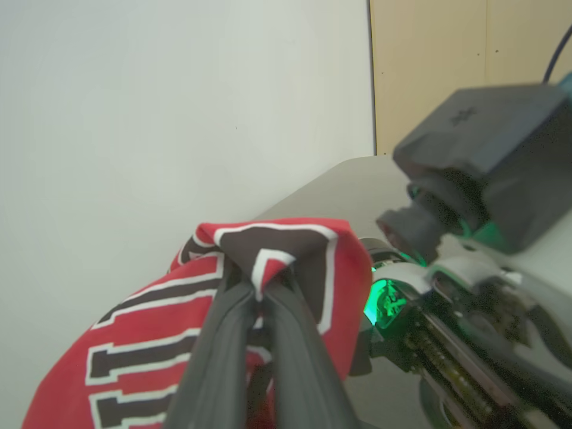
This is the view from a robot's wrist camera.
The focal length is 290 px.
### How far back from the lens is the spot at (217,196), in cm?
Approx. 75.4 centimetres

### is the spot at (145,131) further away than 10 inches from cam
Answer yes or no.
Yes

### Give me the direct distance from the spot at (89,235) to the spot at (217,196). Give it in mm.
Approx. 322 millimetres

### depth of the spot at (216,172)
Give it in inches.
Approx. 29.3 inches

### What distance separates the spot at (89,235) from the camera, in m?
Approx. 0.498 metres

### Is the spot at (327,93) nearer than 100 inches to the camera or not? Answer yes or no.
Yes

